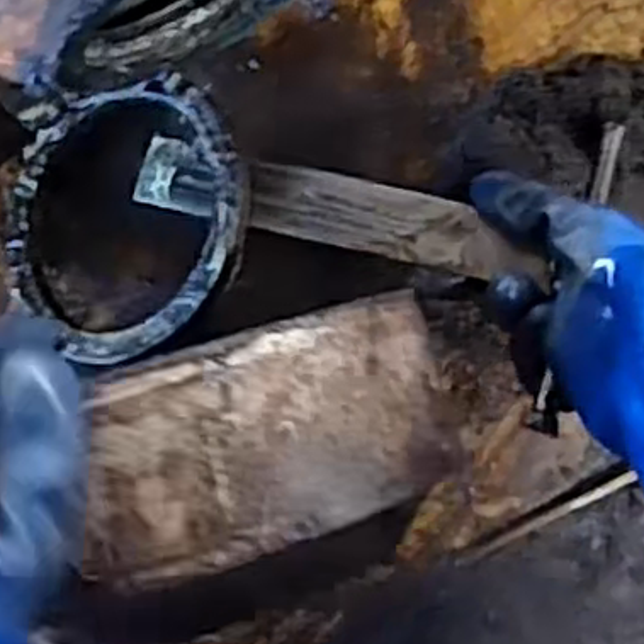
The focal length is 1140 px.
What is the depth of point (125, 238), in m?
0.610
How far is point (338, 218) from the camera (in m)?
0.583
